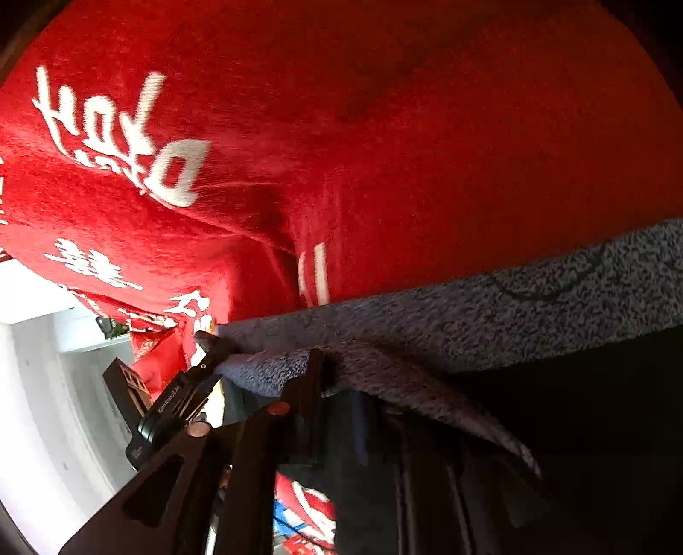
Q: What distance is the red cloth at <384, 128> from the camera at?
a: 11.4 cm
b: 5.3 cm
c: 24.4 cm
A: a
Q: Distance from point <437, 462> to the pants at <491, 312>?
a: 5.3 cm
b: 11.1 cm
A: a
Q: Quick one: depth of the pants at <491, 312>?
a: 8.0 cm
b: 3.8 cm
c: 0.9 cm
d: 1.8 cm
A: a
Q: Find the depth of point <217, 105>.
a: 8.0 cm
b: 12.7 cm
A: a
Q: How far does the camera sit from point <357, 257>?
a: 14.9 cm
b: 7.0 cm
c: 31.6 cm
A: a
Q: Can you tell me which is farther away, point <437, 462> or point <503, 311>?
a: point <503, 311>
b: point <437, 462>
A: a
